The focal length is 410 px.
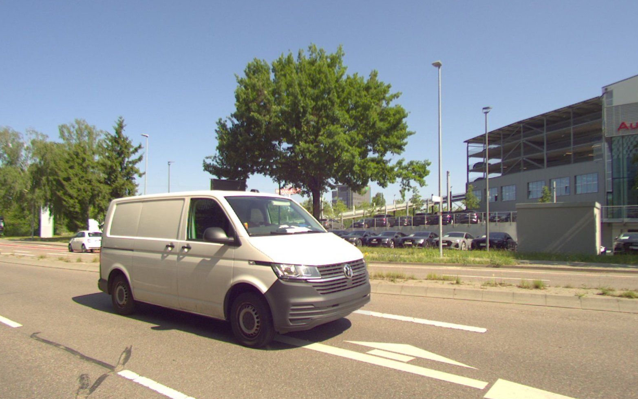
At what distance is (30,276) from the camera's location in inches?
473

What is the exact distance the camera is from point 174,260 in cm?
555

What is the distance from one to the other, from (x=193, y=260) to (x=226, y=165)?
26.3m

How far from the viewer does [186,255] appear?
543 centimetres

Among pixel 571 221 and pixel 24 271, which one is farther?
pixel 571 221

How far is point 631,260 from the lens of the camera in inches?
691

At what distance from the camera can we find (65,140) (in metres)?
54.6

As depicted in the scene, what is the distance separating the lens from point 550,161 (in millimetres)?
80754

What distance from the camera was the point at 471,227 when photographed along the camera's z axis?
4001 cm

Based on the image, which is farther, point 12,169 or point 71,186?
point 12,169

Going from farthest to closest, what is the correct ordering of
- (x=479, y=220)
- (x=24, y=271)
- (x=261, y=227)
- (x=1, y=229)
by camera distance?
(x=1, y=229) > (x=479, y=220) > (x=24, y=271) > (x=261, y=227)

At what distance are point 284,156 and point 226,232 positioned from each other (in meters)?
24.1

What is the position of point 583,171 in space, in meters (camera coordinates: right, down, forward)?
(43.25, -4.37, 67.69)

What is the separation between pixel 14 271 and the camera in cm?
1375

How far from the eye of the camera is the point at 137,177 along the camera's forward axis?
147 feet

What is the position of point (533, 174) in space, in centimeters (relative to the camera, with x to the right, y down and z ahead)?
(4015, -453, 7747)

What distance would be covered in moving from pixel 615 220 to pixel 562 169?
1749 inches

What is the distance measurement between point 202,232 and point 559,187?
79.3m

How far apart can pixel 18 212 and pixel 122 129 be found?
39.3 m

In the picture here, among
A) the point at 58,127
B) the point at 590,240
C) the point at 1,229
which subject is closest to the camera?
the point at 590,240

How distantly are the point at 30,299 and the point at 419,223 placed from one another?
39091 mm

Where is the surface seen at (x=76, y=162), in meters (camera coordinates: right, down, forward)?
(-29.41, -4.31, 48.94)

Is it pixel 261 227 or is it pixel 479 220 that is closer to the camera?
pixel 261 227
